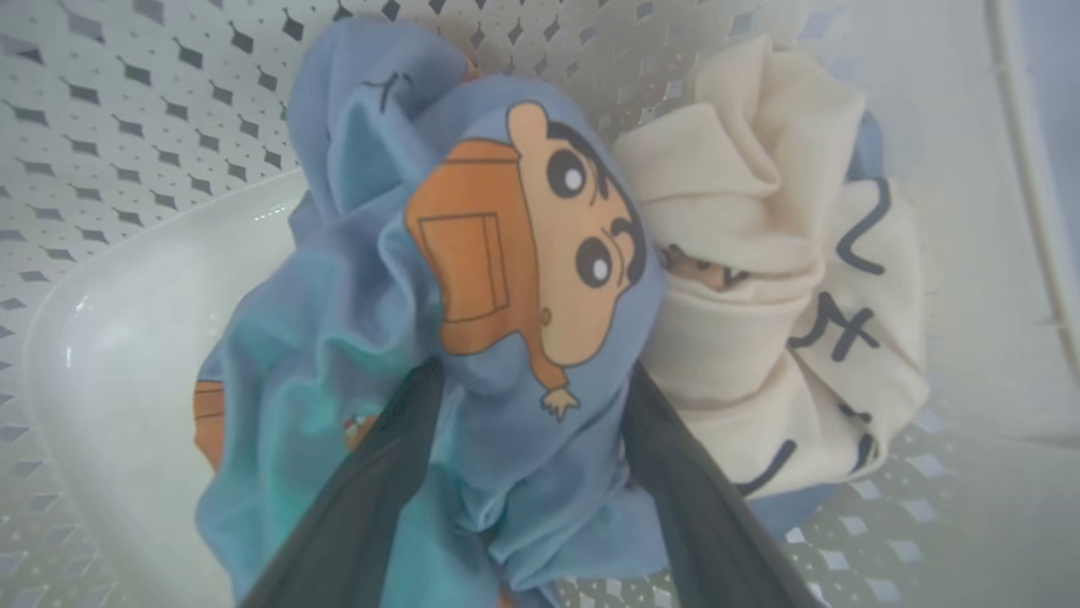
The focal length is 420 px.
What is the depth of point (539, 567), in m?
0.096
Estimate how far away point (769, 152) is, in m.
0.082
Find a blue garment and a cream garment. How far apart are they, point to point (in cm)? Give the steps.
Blue garment: pixel (506, 252), depth ~ 7.5 cm
Cream garment: pixel (758, 278), depth ~ 8.2 cm
Gap across the image ~ 5.0 cm
Depth gap = 8.2 - 7.5 = 0.7 cm
Straight-line distance = sqrt(gap across the image**2 + depth gap**2) = sqrt(5.0**2 + 0.7**2) = 5.0 cm
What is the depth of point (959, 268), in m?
0.093
